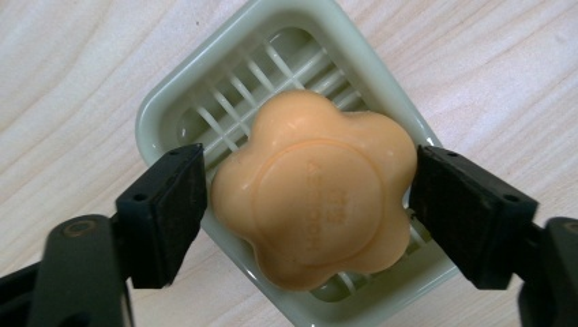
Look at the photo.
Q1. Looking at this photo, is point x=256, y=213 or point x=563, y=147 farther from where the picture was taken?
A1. Point x=563, y=147 is the farther one.

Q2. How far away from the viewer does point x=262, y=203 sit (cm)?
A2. Approximately 7.7 cm.

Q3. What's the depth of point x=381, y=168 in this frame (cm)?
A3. About 7.7 cm.

